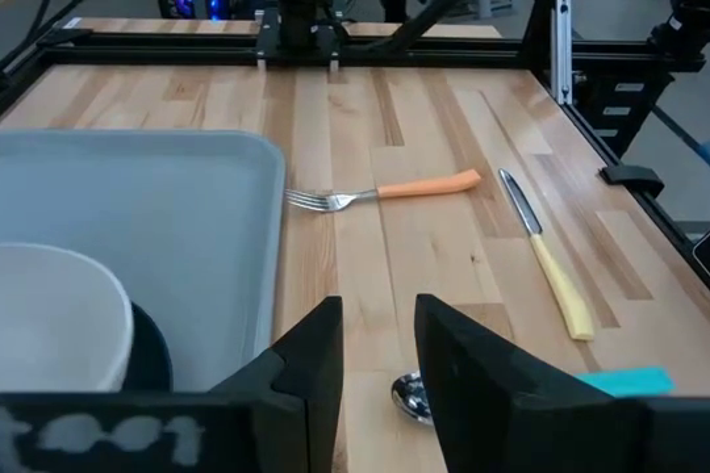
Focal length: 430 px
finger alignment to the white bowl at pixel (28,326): Left by 21 cm, then down by 8 cm
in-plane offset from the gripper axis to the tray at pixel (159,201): Left by 19 cm, then down by 5 cm
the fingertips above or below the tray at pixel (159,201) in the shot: Below
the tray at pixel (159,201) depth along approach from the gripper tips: 30 cm
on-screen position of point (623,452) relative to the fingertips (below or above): Below
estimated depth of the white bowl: 26 cm
